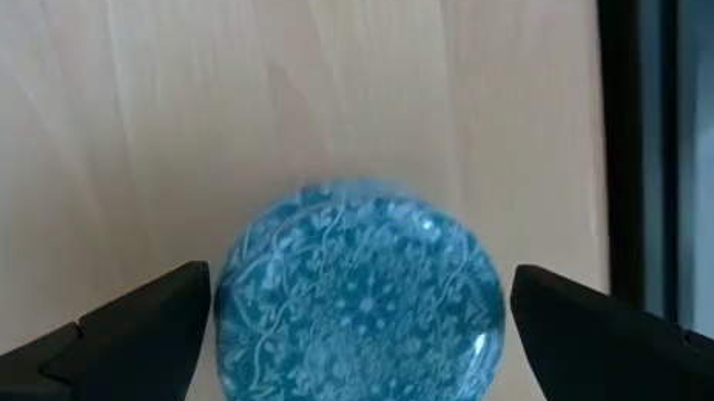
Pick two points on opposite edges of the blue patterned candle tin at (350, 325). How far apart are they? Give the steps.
Physical span ≈ 6.0 cm
Endpoints: (216, 325), (503, 325)
Span in pixels = 503 - 216 = 287 px
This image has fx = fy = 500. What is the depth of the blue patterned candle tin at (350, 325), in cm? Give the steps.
Depth = focal length × physical span / span in pixels = 500 × 6.0 / 287 = 10.5 cm
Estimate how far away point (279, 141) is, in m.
0.132
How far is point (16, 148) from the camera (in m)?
0.119
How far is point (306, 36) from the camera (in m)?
0.128
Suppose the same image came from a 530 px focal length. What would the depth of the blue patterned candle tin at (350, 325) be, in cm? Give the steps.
Depth = focal length × physical span / span in pixels = 530 × 6.0 / 287 = 11.1 cm
